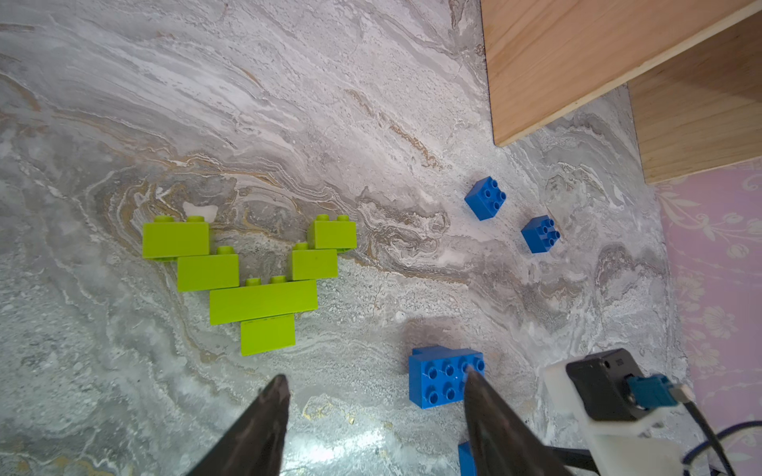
> From the camera's view, which way should the gripper move to get away from the wide blue block at [461, 450]: right or left?
Left.
> If the wide blue studded brick at [440, 364] slid straight toward the gripper, which way would it move across this image, left or right?
Left.
